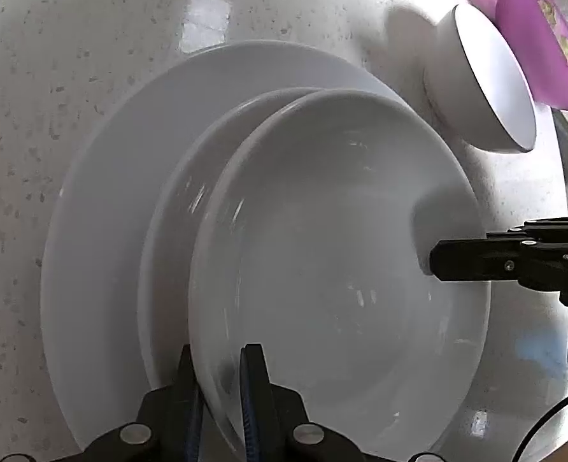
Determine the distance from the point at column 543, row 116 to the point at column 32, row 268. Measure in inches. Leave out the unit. 26.3
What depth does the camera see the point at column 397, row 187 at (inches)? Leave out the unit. 7.6
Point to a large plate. column 101, row 245
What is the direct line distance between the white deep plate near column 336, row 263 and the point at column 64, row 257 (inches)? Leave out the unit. 4.7
